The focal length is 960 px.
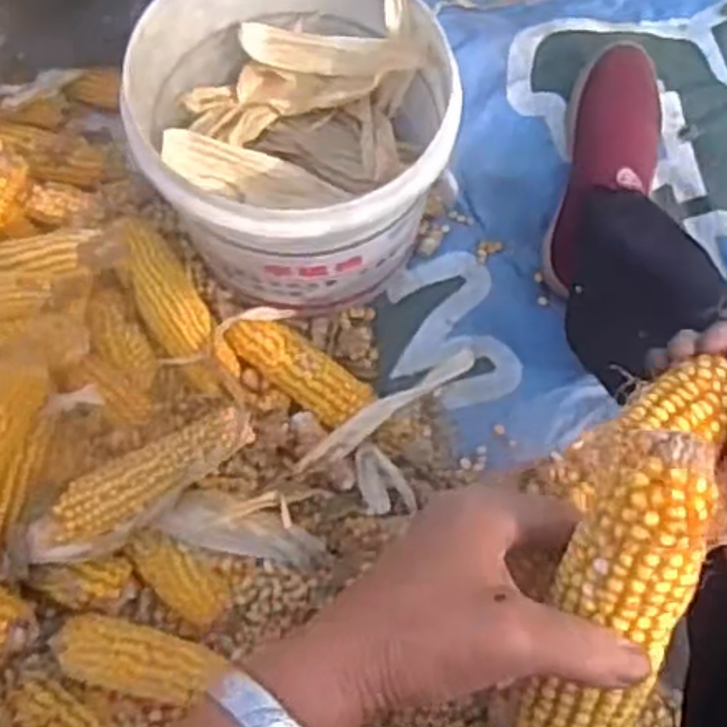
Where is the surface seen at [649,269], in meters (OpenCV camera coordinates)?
(0.239, -0.079, 0.771)

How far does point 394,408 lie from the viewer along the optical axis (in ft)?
2.974

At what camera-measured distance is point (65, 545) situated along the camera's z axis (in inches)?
32.27

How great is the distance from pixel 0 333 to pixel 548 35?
0.607m

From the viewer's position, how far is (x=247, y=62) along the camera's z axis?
91.1 cm

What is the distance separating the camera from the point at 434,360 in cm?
94.0

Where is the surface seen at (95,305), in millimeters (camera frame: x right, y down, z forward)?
(-245, -58, 935)

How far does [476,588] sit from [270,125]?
2.100 feet

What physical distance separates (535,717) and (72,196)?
2.485 feet

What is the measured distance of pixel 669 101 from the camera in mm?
945

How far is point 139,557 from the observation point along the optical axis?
0.867 meters

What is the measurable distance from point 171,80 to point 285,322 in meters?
0.246

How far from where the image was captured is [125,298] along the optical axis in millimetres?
941

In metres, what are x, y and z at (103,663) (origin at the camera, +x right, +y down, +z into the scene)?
(-0.197, 0.229, 0.809)

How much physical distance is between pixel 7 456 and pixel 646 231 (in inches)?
21.84

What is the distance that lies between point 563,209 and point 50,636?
596 mm

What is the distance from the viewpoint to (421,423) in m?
0.917

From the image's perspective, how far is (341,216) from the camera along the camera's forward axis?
28.52 inches
